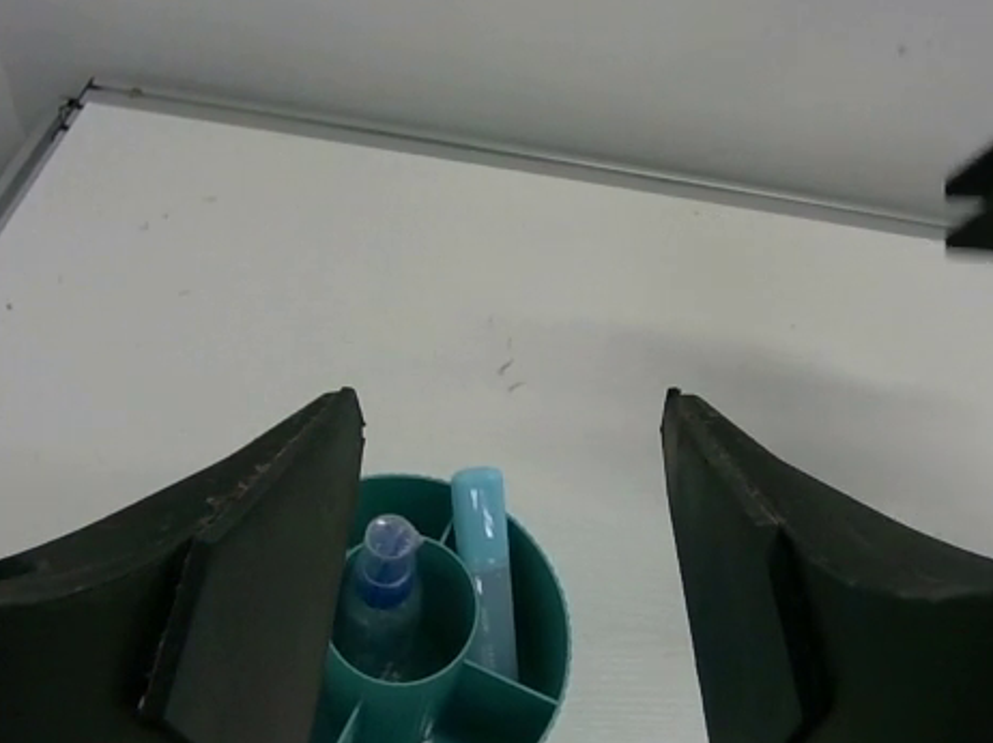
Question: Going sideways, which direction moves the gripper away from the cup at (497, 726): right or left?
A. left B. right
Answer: B.

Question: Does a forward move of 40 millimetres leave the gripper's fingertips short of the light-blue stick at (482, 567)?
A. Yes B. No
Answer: A.

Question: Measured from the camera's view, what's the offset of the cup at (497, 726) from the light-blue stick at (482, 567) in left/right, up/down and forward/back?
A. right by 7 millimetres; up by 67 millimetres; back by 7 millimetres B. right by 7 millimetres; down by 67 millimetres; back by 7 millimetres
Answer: B.

